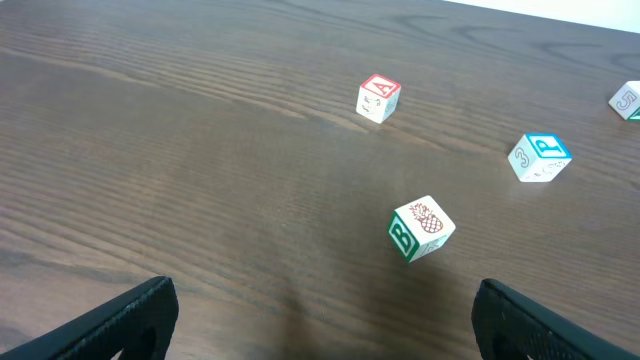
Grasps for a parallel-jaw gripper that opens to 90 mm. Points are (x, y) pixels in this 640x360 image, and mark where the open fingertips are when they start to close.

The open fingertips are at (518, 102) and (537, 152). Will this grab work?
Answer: No

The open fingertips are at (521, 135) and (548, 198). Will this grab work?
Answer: Yes

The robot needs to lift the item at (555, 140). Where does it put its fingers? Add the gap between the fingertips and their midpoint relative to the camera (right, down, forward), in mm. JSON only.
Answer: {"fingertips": [[505, 137], [553, 197]], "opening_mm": 70, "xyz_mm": [181, -14, 285]}

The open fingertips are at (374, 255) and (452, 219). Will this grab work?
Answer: Yes

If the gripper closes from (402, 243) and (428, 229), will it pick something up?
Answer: No

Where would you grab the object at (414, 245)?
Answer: [[386, 211], [446, 263]]

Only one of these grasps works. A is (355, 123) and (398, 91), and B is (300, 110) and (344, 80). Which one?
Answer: A

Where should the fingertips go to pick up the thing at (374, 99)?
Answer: [[354, 94], [399, 117]]

